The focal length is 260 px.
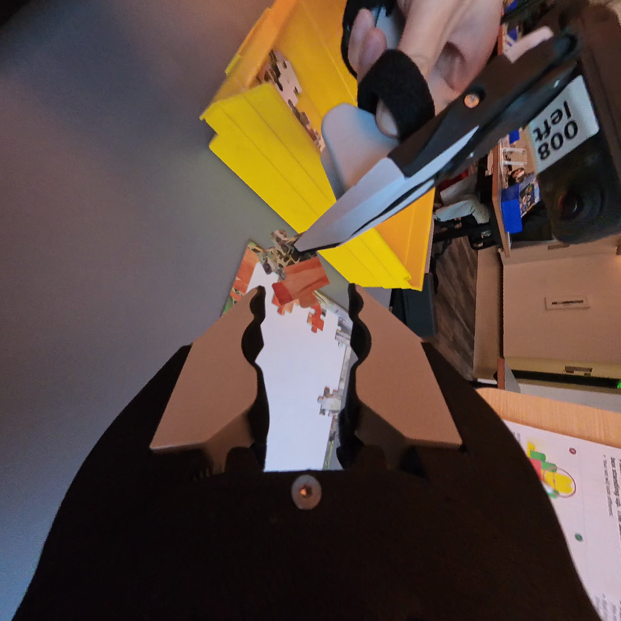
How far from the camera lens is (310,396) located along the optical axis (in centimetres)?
32.7

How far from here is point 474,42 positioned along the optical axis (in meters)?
0.130

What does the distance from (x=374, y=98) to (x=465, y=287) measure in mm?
4541

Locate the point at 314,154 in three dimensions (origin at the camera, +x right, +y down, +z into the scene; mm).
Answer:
(3, -123, 206)

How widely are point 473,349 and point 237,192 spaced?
490.8cm

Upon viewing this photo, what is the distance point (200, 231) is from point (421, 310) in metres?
0.441

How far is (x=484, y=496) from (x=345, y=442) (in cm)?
34.5

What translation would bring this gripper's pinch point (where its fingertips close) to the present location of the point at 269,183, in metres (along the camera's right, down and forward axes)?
(-0.039, -0.112, 0.102)

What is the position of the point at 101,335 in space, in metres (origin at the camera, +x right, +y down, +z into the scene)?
(-0.143, 0.017, 0.178)

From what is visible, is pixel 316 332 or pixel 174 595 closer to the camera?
pixel 174 595

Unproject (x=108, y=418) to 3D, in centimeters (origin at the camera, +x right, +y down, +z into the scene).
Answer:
(-13.8, 7.4, 17.8)

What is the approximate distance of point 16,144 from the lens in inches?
6.01

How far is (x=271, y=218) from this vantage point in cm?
29.4

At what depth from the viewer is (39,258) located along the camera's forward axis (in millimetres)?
157

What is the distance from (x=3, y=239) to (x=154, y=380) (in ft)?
0.512

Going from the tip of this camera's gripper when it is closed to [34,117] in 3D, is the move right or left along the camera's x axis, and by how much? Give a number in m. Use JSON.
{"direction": "left", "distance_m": 0.166}

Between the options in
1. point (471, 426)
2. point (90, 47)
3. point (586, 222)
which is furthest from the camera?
point (90, 47)

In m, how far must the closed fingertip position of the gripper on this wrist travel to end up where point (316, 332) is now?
0.193

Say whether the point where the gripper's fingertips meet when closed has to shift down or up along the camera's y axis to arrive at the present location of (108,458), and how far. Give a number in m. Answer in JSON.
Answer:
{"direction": "down", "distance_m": 0.047}

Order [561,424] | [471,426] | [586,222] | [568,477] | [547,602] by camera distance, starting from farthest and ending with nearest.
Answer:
[561,424]
[568,477]
[586,222]
[471,426]
[547,602]

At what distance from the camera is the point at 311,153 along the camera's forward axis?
20.6cm

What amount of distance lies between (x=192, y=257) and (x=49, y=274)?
3.58 inches

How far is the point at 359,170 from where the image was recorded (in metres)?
0.135

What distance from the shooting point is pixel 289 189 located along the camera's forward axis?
254mm

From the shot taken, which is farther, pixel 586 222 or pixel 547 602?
pixel 586 222

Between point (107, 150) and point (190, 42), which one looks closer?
point (107, 150)

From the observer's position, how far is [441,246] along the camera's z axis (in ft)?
10.213
